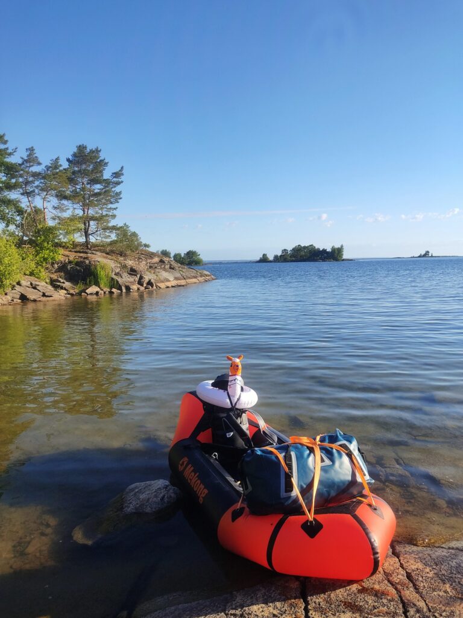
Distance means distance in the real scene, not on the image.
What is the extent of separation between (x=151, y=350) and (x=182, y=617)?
10.5 m

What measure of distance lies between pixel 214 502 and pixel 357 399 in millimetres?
4787

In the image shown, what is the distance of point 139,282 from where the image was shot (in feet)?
135

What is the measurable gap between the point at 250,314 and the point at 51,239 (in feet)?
78.3

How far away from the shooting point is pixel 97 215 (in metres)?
44.9

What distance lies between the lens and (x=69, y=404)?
8.41 m

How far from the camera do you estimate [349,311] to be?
20.8 m

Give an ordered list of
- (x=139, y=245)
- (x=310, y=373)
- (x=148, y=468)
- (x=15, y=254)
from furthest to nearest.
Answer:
(x=139, y=245) → (x=15, y=254) → (x=310, y=373) → (x=148, y=468)

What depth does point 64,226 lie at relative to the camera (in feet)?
124

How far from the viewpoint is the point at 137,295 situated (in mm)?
34781

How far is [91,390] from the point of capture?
9.34 meters

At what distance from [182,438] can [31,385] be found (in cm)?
579

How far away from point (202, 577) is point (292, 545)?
0.96 m

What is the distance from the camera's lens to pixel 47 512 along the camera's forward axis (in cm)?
488

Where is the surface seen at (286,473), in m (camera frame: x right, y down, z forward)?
(0.48, 1.42, 3.64)

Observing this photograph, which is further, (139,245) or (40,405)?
(139,245)

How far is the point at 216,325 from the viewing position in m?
18.0

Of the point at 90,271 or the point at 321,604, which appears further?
the point at 90,271

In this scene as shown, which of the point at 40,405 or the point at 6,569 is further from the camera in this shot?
the point at 40,405

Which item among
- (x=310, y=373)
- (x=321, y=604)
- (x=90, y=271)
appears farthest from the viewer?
(x=90, y=271)

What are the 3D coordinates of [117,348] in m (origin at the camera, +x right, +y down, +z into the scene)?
(-3.74, 1.29, 13.74)

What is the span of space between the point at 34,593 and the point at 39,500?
161cm

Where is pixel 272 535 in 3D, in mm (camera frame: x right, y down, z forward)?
(341, 1896, 3520)
